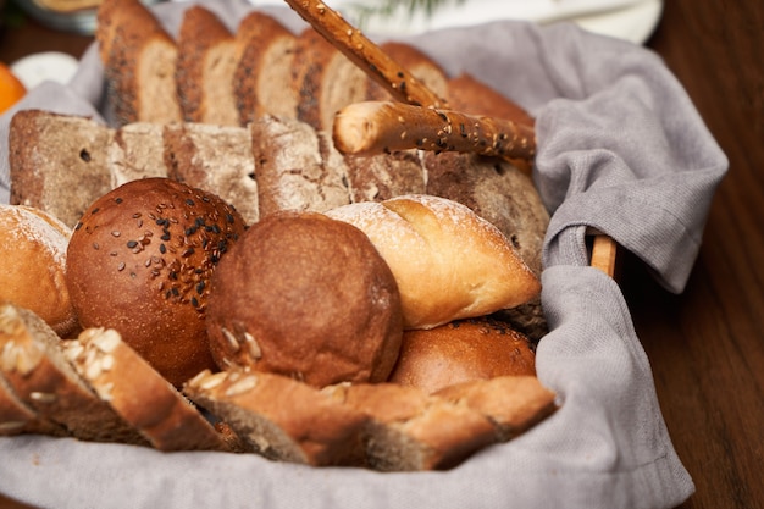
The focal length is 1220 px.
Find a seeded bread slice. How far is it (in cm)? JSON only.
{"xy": [282, 416], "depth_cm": 44.8}
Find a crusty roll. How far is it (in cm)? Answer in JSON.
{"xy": [443, 259], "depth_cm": 51.9}
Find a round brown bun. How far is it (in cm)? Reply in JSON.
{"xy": [153, 269], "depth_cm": 51.9}
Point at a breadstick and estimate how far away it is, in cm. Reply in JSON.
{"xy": [428, 131], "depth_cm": 55.5}
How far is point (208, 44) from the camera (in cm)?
70.3
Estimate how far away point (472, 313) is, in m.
0.535
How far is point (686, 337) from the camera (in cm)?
64.2
